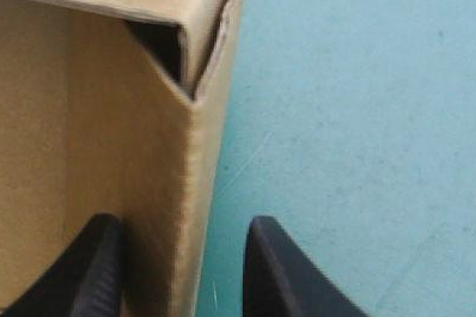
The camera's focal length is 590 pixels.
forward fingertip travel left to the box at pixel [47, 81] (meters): 0.075
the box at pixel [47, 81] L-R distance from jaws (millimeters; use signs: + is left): +43
